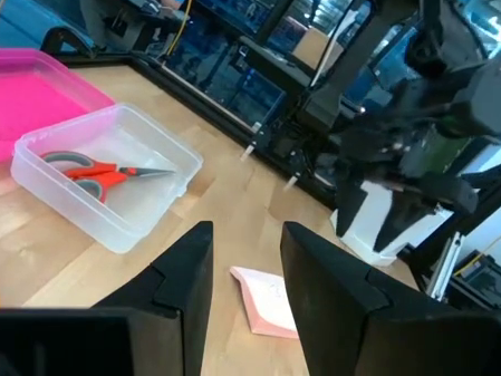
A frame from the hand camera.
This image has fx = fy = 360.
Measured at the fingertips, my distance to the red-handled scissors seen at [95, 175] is 0.29 m.
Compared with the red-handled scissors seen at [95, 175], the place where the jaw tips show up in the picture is lower.
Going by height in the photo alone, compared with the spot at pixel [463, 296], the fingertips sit higher.
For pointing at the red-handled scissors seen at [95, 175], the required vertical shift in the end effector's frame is down.
